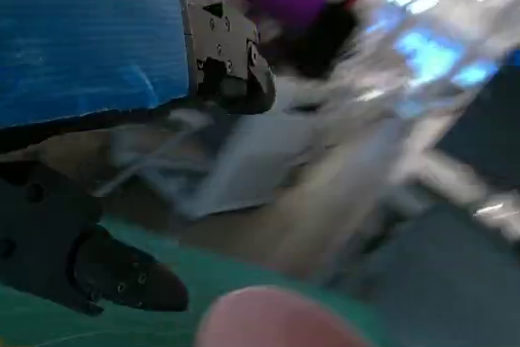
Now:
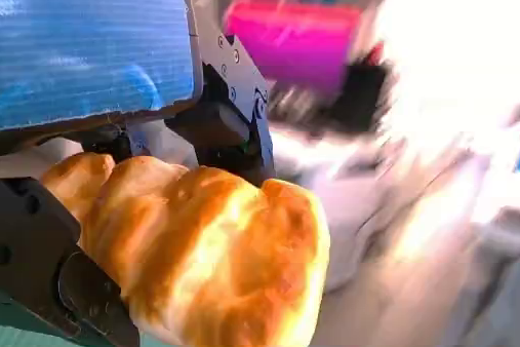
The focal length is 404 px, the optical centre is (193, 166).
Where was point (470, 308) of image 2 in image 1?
[358, 246]
